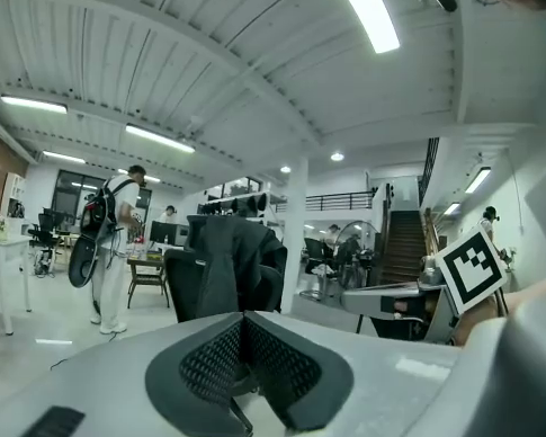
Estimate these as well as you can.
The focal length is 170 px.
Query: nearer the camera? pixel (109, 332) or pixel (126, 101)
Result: pixel (109, 332)
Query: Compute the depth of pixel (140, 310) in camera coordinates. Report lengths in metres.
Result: approximately 1.60 m
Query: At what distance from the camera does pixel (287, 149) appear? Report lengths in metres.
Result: approximately 3.22 m
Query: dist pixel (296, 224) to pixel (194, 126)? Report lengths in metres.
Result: approximately 2.49 m
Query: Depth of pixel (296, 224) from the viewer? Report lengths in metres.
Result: approximately 2.87 m
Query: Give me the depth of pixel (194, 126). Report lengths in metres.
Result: approximately 2.61 m
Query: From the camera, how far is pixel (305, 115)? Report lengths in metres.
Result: approximately 2.31 m
